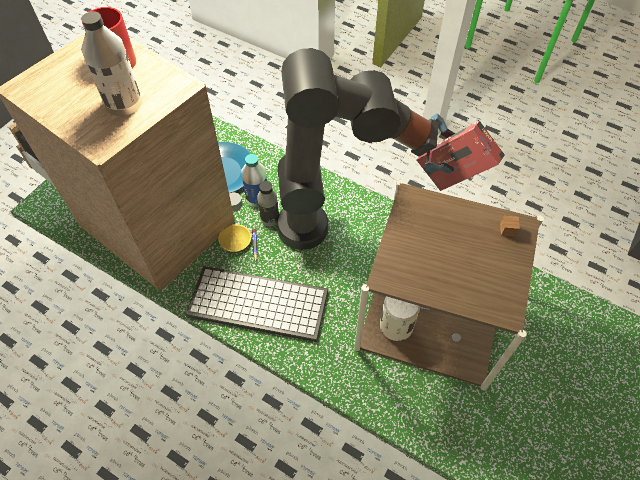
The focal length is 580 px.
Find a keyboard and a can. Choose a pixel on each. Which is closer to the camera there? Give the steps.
Keyboard: pixel (258, 303), depth: about 130.0 cm
Can: pixel (398, 319), depth: about 116.9 cm
Comparison: 116.9 < 130.0
Closer: can
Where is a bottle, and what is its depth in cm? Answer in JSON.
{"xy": [268, 204], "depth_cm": 135.9}
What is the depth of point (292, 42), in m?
2.689
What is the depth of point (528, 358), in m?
1.247
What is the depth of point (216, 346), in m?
1.992
